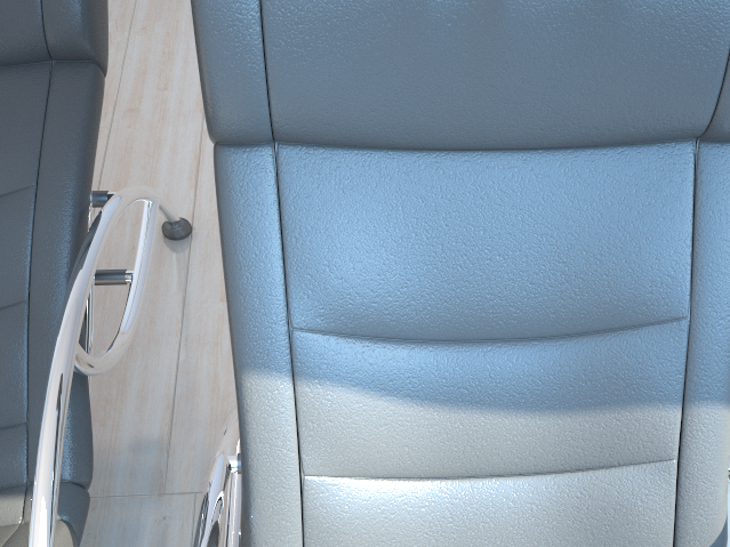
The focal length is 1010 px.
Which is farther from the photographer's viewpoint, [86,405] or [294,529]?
[86,405]

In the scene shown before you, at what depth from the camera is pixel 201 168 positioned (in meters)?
2.78

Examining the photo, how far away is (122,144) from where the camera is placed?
284 cm

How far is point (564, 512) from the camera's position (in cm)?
140

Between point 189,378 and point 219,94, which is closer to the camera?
point 219,94

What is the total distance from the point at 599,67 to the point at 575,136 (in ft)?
0.34

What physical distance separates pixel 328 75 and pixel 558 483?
0.64m

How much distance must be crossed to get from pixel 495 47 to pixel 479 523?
2.13 ft

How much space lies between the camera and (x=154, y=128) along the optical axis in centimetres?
289

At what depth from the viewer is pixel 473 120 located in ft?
4.25

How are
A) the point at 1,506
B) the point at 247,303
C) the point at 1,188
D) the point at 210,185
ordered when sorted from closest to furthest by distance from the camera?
the point at 247,303 < the point at 1,506 < the point at 1,188 < the point at 210,185

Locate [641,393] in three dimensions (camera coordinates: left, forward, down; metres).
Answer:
(-0.38, 1.35, 0.16)

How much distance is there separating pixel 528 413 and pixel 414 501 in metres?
0.20

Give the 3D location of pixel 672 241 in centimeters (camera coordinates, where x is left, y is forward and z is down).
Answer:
(-41, 133, -4)

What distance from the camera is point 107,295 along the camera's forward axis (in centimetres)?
245

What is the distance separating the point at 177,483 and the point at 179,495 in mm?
28

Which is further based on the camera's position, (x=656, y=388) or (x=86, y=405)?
(x=86, y=405)

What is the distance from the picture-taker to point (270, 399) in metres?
1.32

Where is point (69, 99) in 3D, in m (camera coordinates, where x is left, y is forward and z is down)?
(0.51, 1.83, -0.30)

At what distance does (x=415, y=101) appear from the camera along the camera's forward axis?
1.27 m

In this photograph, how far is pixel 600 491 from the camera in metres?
1.39

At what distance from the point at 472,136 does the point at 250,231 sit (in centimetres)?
31

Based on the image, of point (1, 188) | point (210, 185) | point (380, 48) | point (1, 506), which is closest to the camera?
point (380, 48)
